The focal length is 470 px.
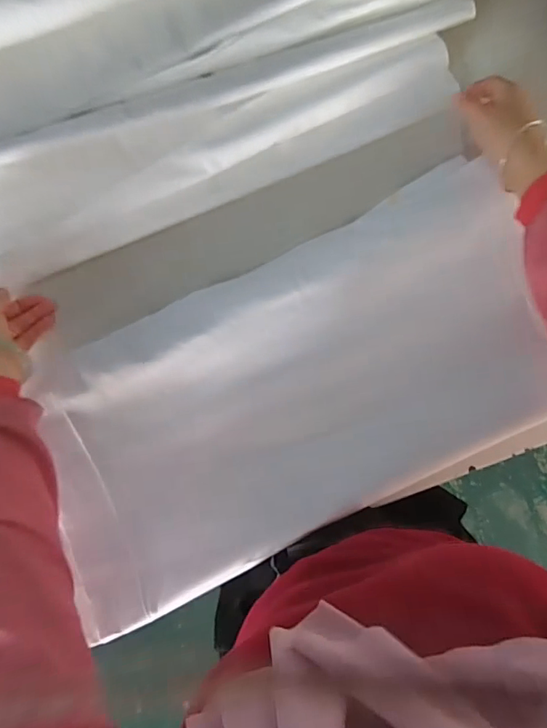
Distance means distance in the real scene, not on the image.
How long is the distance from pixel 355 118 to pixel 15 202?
0.357 metres

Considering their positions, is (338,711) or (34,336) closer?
(338,711)

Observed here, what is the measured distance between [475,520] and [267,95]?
1228 millimetres

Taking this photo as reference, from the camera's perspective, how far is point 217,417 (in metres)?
0.478

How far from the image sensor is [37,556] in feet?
1.097

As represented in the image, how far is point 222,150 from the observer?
0.503 meters

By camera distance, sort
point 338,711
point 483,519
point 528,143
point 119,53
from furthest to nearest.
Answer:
1. point 483,519
2. point 119,53
3. point 528,143
4. point 338,711

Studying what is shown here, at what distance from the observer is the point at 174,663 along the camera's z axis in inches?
17.15

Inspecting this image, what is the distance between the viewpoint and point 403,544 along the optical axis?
0.357 meters

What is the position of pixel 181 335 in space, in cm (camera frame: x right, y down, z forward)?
(-9.0, -2.6, 47.2)

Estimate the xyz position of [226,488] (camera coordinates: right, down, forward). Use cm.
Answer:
(-4.7, 12.8, 47.1)

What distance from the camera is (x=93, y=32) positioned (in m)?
0.470

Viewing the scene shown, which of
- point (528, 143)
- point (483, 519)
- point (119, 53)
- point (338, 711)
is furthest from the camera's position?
point (483, 519)

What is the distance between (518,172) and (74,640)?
20.24 inches

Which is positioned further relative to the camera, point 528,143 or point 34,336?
point 34,336

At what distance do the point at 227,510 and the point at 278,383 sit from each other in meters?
0.141

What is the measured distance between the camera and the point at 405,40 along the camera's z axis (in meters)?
0.484

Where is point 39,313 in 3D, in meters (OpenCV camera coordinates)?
(-0.250, -0.051, 0.519)

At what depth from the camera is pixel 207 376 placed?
478 millimetres

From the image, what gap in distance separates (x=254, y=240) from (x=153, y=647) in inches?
17.31

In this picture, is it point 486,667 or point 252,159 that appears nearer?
point 486,667

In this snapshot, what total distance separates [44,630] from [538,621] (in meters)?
0.294

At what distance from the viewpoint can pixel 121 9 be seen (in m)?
0.467
